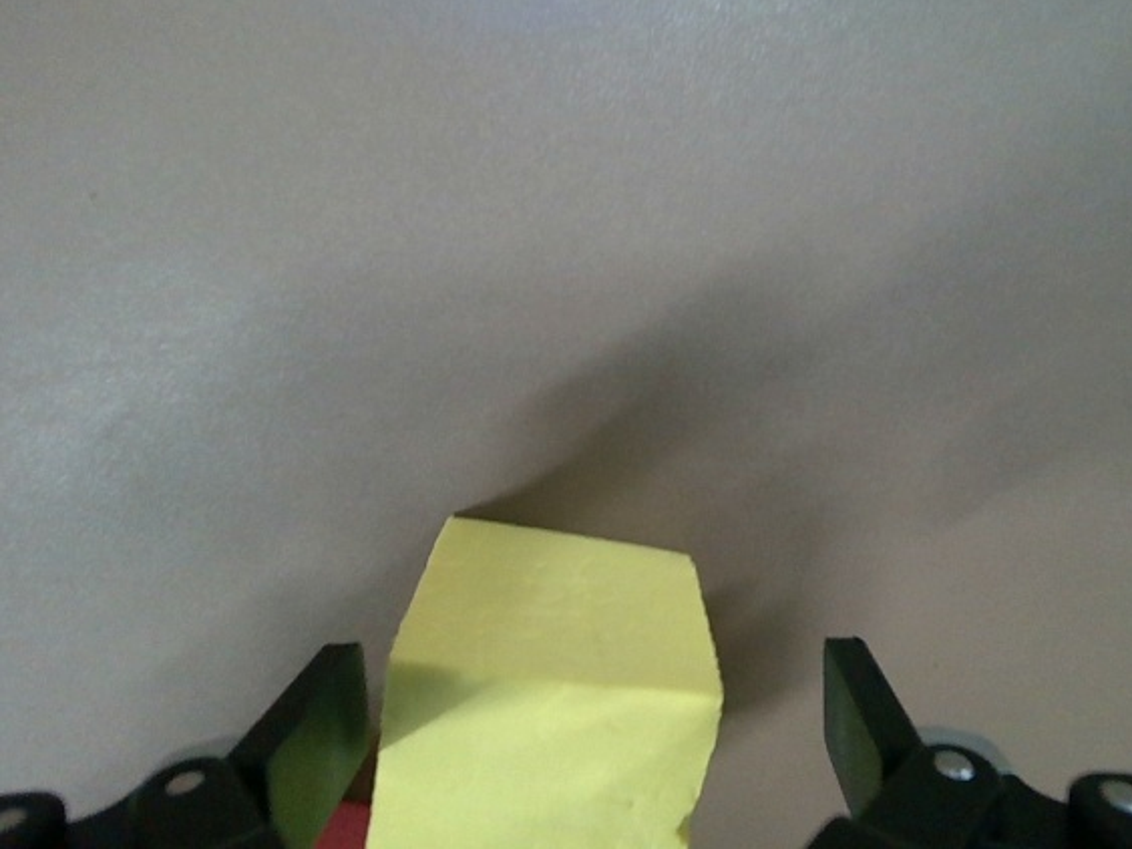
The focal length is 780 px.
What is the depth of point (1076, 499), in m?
0.202
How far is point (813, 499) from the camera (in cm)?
19.8
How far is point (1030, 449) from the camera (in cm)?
19.8
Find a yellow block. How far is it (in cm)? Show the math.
Position in the image: (551, 693)
Endpoints: (388, 680), (718, 718)
Size in the image = sqrt((718 - 388)^2 + (718 - 680)^2) = 332 px
Physical size: about 6.0 cm
Depth = focal length * physical size / size in the image = 780 * 6.0 / 332 = 14.1 cm
